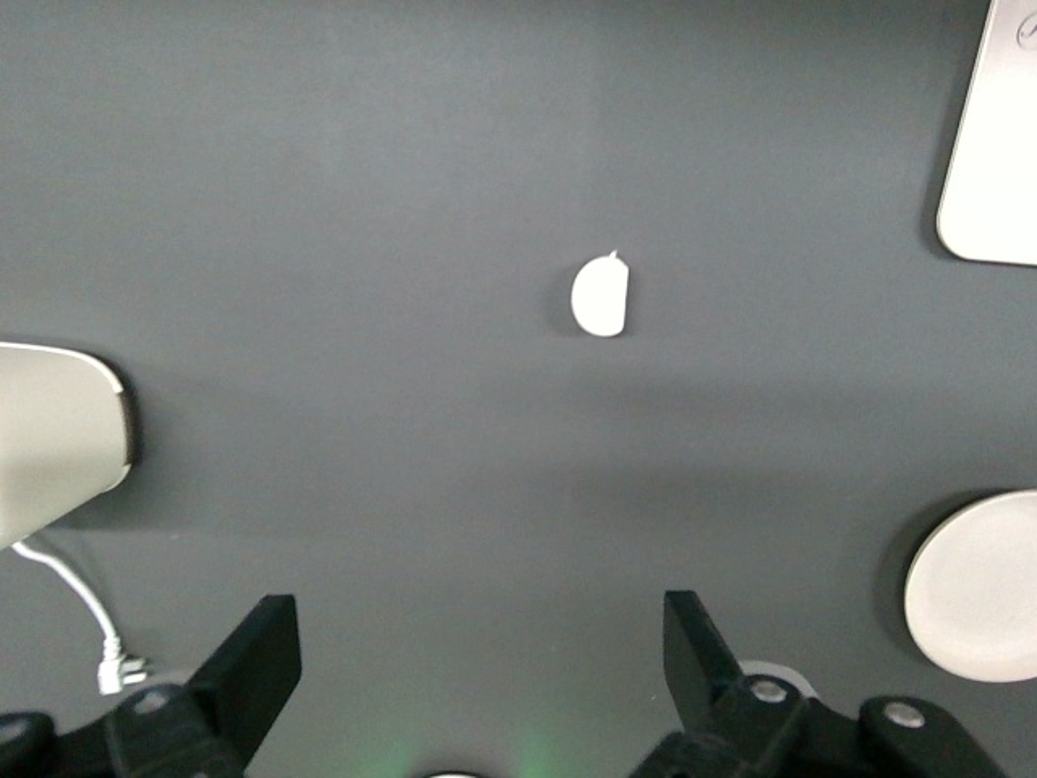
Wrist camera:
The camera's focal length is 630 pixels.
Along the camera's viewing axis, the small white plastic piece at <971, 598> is 59 centimeters out.
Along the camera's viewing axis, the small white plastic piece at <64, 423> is 49 centimeters out.
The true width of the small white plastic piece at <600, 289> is 4 centimeters.
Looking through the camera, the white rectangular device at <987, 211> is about 50 centimeters away.
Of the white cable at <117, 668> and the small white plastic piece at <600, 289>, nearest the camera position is the small white plastic piece.
